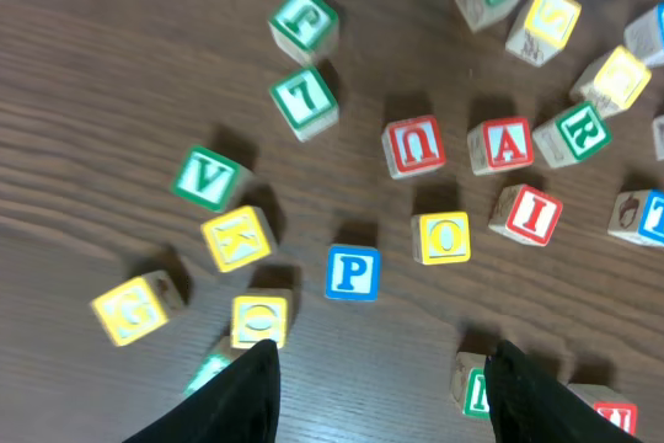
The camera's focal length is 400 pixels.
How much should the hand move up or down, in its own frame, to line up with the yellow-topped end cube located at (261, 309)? 7.3 cm down
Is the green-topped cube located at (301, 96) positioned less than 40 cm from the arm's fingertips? Yes
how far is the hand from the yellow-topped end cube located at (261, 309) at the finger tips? Roughly 14.9 cm
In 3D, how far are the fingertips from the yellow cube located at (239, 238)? Roughly 15.5 cm
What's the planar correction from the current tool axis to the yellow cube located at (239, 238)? 7.9 cm left, 3.5 cm down
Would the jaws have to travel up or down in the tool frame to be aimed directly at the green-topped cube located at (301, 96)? Up
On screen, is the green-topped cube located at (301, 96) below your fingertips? No
